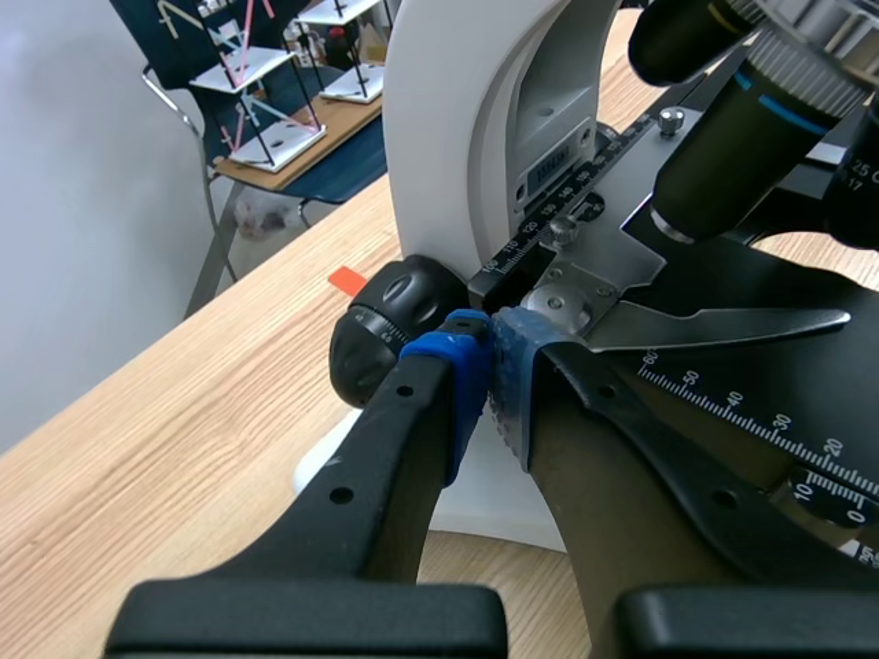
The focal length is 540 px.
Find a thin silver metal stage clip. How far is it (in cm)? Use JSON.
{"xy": [687, 328], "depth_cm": 13.0}
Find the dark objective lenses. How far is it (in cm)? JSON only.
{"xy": [714, 165], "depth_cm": 11.2}
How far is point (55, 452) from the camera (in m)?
0.37
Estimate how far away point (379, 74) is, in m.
1.28
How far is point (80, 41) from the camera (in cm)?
115.2
